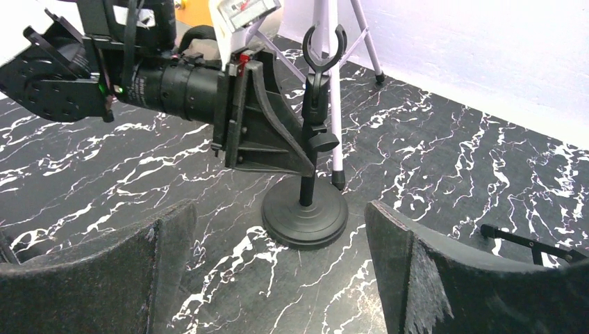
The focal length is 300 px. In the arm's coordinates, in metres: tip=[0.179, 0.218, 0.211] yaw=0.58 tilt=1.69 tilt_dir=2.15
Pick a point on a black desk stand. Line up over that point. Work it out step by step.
Black desk stand: at (303, 205)
Going straight down, the gripper lands: below the image
Error right in the image ≈ 0.024 m
Error up in the image ≈ 0.148 m
Image right, in the arm's axes = (cos(yaw), sin(yaw)) = (cos(0.58), sin(0.58)) = (0.836, 0.548)
Image up, in the arm's axes = (-sin(yaw), cos(yaw)) = (-0.548, 0.836)
Move = error right × image right + error up × image up = 0.024 × (0.836, 0.548) + 0.148 × (-0.548, 0.836) = (-0.061, 0.137) m
New position = tip + move = (0.179, 0.218) + (-0.061, 0.137) = (0.118, 0.355) m
Distance to move = √((-0.061)² + 0.137²) = 0.150 m
Lined up to begin with (within 0.02 m)? 0.150 ≥ 0.02, so no
